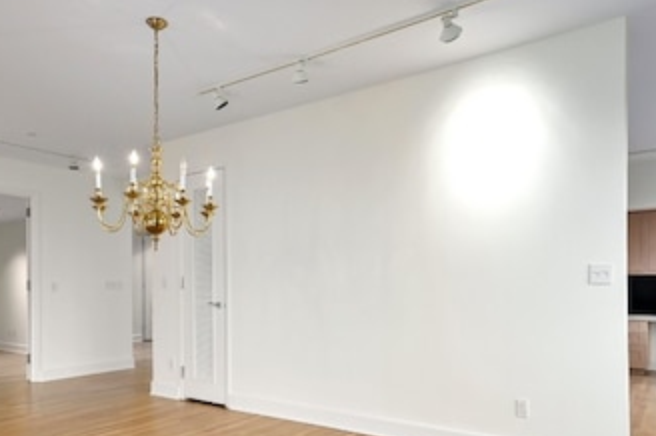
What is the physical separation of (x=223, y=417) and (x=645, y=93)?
475cm

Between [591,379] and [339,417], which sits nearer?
[591,379]

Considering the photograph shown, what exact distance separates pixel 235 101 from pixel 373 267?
1943 mm

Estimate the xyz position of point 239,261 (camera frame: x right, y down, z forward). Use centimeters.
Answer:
(-92, 46, 533)

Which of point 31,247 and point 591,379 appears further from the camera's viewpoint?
point 31,247

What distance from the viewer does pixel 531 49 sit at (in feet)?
12.7

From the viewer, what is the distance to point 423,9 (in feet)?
11.0

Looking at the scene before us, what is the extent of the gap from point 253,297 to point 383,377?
1.60 meters

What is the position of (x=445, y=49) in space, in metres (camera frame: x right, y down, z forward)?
(0.80, -1.15, 3.93)

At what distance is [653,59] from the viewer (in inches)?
167

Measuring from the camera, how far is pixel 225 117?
5334 millimetres

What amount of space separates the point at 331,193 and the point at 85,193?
4.42m

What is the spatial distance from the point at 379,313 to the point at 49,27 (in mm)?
3117

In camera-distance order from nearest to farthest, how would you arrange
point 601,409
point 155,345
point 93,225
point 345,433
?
point 601,409 < point 345,433 < point 155,345 < point 93,225

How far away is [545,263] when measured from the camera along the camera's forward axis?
12.1ft

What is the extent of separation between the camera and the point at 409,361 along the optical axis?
4160 mm

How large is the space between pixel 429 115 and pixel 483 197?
794 mm

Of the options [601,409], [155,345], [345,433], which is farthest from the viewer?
[155,345]

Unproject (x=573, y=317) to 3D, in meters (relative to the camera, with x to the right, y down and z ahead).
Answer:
(1.60, 0.67, 3.56)

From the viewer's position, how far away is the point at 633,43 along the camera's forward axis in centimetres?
397

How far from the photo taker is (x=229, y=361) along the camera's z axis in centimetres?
526

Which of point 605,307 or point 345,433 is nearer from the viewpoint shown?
point 605,307

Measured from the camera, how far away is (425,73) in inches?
171
